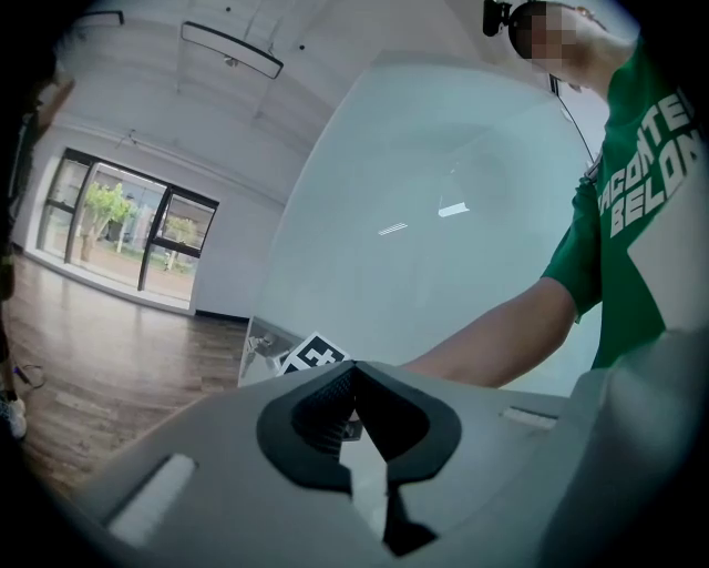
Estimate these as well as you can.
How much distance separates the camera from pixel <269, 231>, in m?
~2.547 m
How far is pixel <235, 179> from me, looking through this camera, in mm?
~1858 mm
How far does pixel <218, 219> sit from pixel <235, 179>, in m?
~0.643 m
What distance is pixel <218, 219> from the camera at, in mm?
~2021 mm
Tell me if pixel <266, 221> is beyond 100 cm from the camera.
yep
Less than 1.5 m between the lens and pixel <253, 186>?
nope
